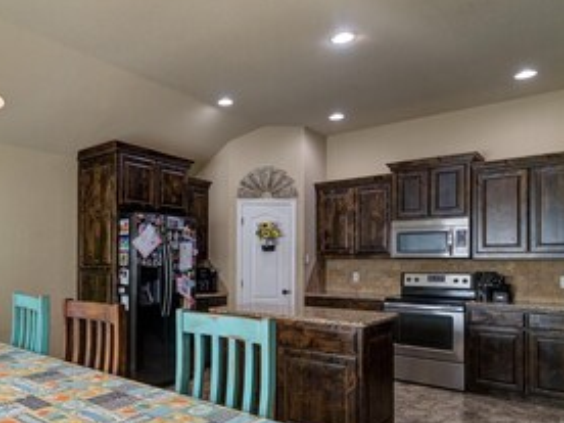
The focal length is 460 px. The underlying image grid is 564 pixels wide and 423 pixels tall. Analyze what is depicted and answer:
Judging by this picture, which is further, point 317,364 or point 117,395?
point 317,364

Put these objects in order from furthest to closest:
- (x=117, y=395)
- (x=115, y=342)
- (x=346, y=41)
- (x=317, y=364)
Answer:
(x=346, y=41) → (x=317, y=364) → (x=115, y=342) → (x=117, y=395)

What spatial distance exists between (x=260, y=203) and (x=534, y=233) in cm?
267

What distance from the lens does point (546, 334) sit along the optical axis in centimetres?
458

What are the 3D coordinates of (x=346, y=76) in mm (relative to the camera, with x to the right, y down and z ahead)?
(447, -1131, 4428)

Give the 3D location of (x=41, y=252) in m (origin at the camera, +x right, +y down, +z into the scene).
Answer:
(-2.32, 0.39, 3.95)

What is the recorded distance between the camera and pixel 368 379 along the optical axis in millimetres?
2974

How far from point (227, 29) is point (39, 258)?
2.59 m

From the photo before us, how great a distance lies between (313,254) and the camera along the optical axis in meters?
5.89

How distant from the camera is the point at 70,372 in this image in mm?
1614

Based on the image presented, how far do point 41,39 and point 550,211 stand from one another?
462 centimetres

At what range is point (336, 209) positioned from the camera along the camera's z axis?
19.2 feet

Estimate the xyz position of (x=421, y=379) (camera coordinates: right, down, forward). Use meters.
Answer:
(1.27, 1.69, 4.87)

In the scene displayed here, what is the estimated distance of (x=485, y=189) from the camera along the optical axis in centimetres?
519

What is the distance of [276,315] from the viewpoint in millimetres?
3151

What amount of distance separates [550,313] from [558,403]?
0.78 meters

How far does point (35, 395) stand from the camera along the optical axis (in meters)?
1.33

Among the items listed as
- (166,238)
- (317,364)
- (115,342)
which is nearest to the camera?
(115,342)

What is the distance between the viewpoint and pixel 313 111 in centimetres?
534

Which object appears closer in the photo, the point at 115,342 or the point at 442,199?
the point at 115,342

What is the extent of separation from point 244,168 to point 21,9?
11.2 feet

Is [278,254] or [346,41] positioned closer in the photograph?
[346,41]

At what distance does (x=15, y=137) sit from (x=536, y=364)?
5001 mm
